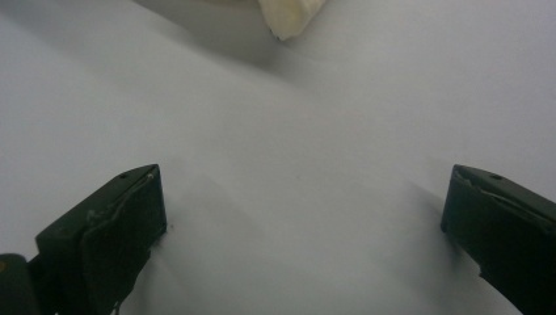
**Question:** Point [496, 280] is how far from the camera? Give it in inches. Round it. Leave out the unit.
**Answer:** 3

**Question:** distance from camera to point [323, 118]? Give it in inches. Round it. Leave out the unit.
**Answer:** 5

**Question:** Point [257, 25] is how far from the camera? Give it in inches. Round it. Leave out the unit.
**Answer:** 6

**Question:** Given point [422, 38] and point [399, 197], return the one farther from the camera.
**Answer:** point [422, 38]

